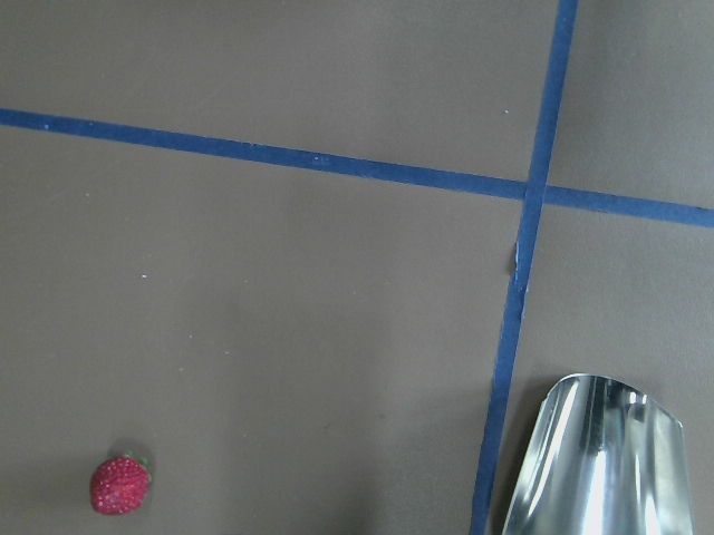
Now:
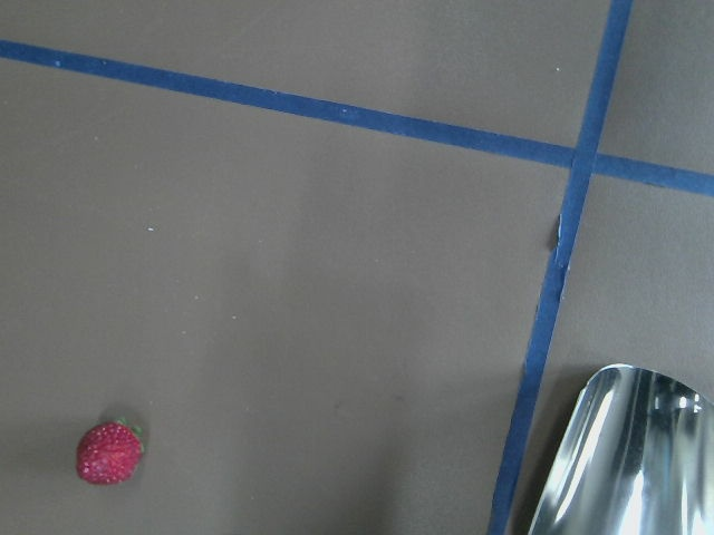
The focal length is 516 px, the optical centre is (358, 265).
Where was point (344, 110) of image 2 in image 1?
[316, 158]
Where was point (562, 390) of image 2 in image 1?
[528, 400]
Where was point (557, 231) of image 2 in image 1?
[514, 257]
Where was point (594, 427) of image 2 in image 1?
[556, 431]
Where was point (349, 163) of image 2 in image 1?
[324, 205]
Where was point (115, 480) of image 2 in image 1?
[127, 510]
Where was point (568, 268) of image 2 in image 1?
[527, 290]
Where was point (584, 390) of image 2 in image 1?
[545, 399]
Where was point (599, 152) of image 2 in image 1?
[548, 184]
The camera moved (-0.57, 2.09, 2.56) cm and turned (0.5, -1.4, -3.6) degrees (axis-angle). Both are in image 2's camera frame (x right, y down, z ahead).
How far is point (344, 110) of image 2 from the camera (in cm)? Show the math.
In image 1: (316, 158)
Lens distortion: small
Corrected for the turn = (316, 158) rotated by (-0.5, 1.4, 3.6) degrees = (335, 161)
Disparity in y = 161 - 110 = 51 px
Pixels from centre = 161 - 265 = -104 px
Depth = (focal length * move down - pixels from centre * move ahead) / disparity = (516 * 2.09 - (-104) * 2.56) / 51 = (1078.44 - (-266.24)) / 51 = 1344.68 / 51 = 26.4 cm
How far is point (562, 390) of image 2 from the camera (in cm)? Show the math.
In image 1: (528, 400)
Lens distortion: small
Corrected for the turn = (528, 400) rotated by (-0.5, 1.4, 3.6) degrees = (533, 417)
Disparity in x = 533 - 562 = -29 px
Pixels from centre = 533 - 358 = 175 px
Depth = (focal length * move right - pixels from centre * move ahead) / disparity = (516 * (-0.57) - 175 * 2.56) / (-29) = (-294.12 - 448) / (-29) = -742.12 / (-29) = 25.6 cm
